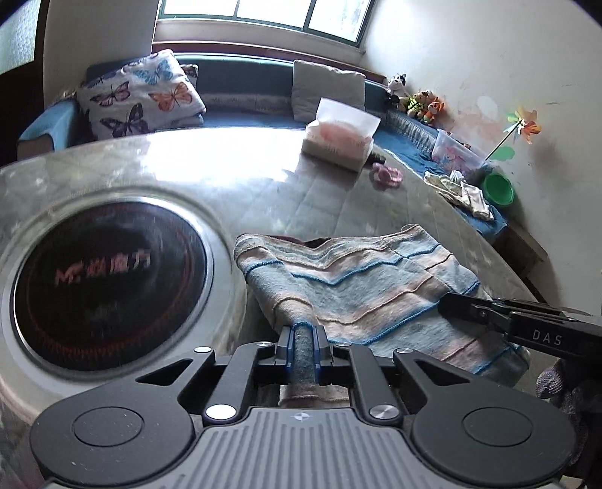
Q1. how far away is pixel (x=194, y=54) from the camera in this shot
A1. Roughly 136.1 centimeters from the viewpoint.

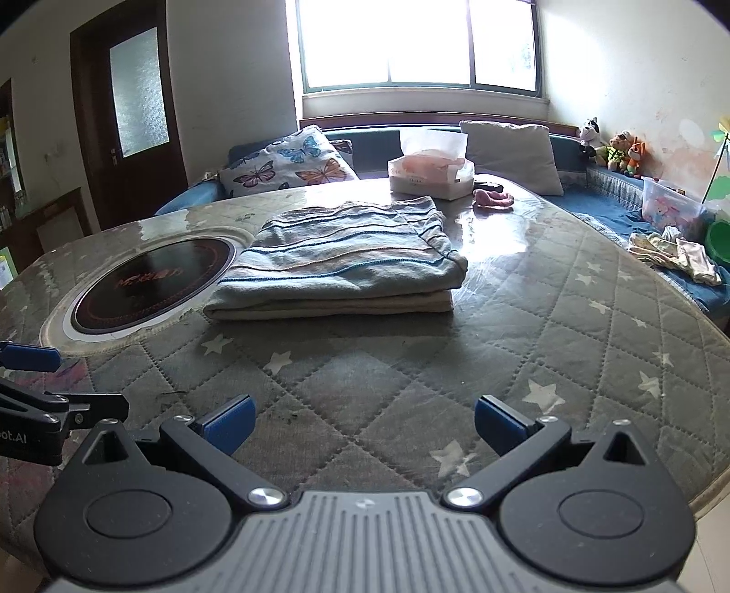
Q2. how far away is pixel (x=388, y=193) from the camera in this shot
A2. Roughly 55.3 centimeters from the viewpoint.

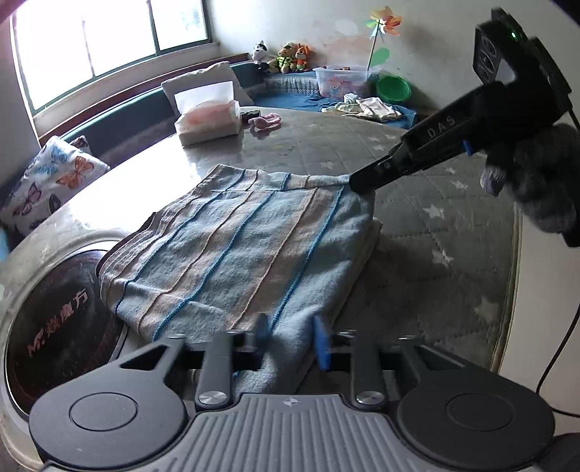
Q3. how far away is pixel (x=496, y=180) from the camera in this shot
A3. Roughly 14.0 centimeters from the viewpoint.

